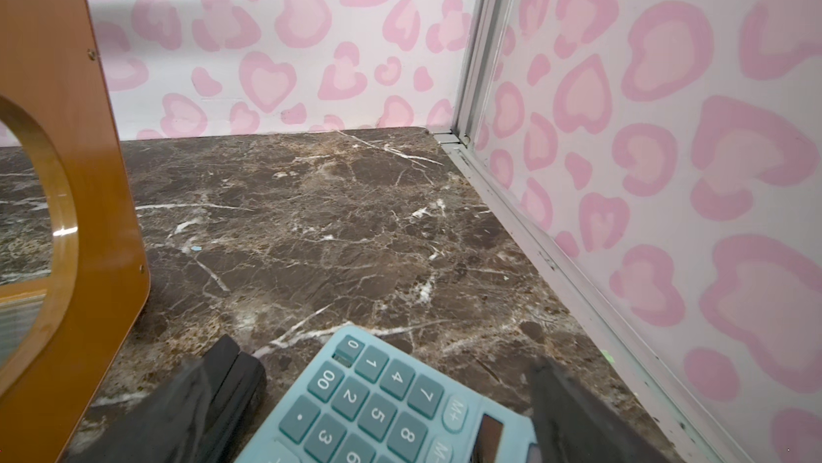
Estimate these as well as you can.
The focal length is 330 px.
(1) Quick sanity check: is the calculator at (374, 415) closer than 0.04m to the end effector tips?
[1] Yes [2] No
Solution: [2]
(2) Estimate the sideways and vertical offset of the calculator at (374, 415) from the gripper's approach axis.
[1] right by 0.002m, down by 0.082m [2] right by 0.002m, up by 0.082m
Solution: [1]
